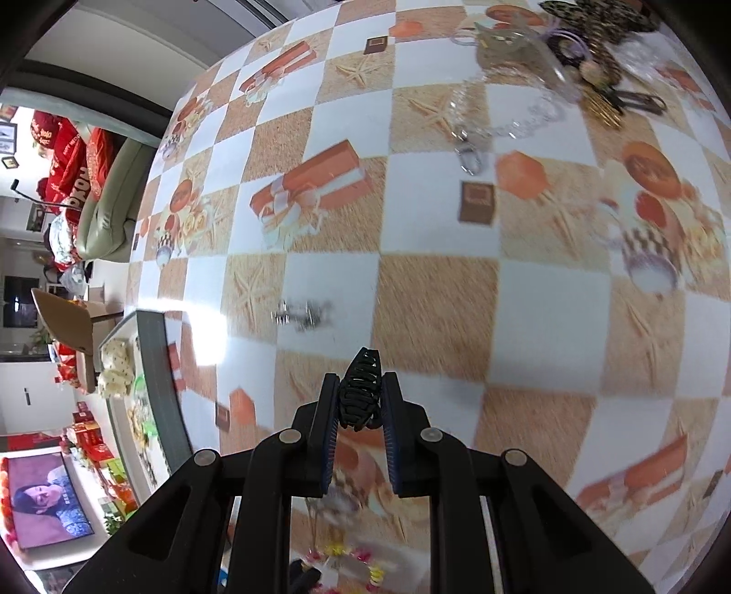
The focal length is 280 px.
the metal clasp seen at (x=462, y=137)/pixel (x=332, y=130) farther from lens: Pixel (x=332, y=130)
pixel (x=153, y=450)/pixel (x=464, y=448) farther from lens: Pixel (x=153, y=450)
pixel (x=452, y=284)/pixel (x=146, y=363) farther from lens: Pixel (x=146, y=363)
pixel (x=346, y=494)/pixel (x=174, y=241) farther from lens: Pixel (x=174, y=241)
